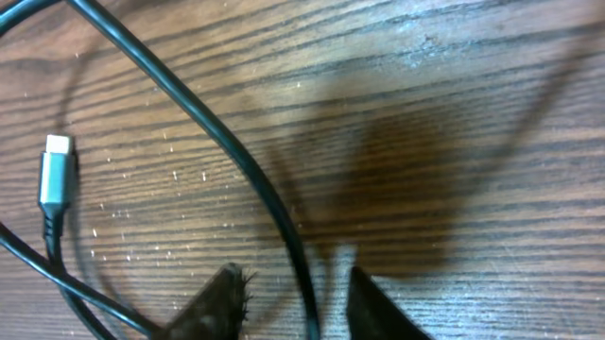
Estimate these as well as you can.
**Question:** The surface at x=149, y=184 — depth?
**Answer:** It's about 12.4 centimeters away.

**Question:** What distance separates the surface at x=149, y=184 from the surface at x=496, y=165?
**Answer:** They're about 12.4 centimeters apart.

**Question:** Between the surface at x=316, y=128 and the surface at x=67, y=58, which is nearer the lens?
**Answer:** That's the surface at x=316, y=128.

